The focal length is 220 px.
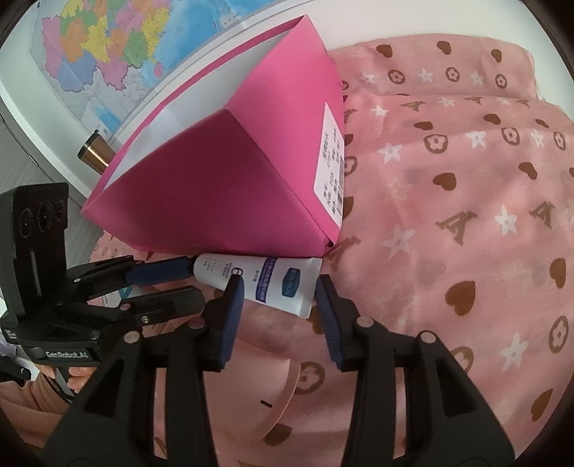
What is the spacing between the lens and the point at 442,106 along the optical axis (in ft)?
0.492

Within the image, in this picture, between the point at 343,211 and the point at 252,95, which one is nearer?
the point at 252,95

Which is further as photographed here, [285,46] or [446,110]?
[446,110]

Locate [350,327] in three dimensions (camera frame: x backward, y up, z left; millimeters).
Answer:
(-76, -39, -28)

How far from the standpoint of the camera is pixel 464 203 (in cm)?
9.9

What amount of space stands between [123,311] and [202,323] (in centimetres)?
5.8

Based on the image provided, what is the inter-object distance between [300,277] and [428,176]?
0.110 metres

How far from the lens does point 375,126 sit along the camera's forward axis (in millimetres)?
176

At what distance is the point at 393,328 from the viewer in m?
0.090

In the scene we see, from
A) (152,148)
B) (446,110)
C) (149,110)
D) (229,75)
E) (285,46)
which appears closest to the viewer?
(285,46)

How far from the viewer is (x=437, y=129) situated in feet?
0.455

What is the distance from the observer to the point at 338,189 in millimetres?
138

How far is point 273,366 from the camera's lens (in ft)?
0.353

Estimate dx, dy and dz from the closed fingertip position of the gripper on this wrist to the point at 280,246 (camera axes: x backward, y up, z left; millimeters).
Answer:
(-2, 24, 0)

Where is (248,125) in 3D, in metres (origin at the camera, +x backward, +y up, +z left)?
(-0.062, 0.030, 0.009)

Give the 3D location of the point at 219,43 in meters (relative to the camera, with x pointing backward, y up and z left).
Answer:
(-0.243, 0.278, 0.091)

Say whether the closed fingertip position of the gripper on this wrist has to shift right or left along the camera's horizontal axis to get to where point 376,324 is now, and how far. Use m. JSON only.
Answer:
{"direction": "right", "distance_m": 0.037}

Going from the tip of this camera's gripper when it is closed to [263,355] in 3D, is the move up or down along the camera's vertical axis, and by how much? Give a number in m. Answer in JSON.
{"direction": "down", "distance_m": 0.041}

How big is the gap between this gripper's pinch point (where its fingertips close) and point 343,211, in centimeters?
6.6

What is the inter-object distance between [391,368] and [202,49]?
1.364 feet

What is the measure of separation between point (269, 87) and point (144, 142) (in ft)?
1.039

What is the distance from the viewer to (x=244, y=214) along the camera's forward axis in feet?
0.349

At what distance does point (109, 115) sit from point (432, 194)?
0.723 meters

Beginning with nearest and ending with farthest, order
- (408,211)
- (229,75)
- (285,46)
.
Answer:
1. (285,46)
2. (408,211)
3. (229,75)

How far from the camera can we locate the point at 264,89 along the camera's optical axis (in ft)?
0.230

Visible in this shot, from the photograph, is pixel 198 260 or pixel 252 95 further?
pixel 198 260

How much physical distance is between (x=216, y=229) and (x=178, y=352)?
0.266ft
